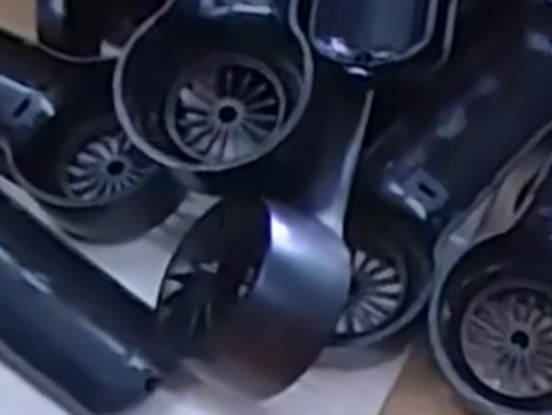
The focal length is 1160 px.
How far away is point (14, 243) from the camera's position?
1.324 ft

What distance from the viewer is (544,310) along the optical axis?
38.5cm

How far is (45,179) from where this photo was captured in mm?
419

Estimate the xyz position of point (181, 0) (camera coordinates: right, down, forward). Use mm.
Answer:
(-31, -67, 381)

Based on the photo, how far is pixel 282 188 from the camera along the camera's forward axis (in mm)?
382

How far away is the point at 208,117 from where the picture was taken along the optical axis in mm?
391

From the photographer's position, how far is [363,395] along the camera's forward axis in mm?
385

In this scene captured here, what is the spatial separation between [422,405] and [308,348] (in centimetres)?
5.5

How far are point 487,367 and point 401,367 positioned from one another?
0.096 feet

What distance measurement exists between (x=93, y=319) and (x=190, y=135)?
0.228 ft

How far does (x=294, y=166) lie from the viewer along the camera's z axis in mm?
383

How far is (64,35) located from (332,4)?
104 millimetres

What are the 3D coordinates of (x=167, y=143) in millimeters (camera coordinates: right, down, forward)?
(-36, -21, 388)

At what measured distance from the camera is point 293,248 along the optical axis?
0.350 m

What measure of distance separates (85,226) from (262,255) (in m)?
0.092

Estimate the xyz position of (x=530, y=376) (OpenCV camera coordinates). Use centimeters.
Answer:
(8.4, 5.6, 37.9)

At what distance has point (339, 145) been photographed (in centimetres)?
39.0
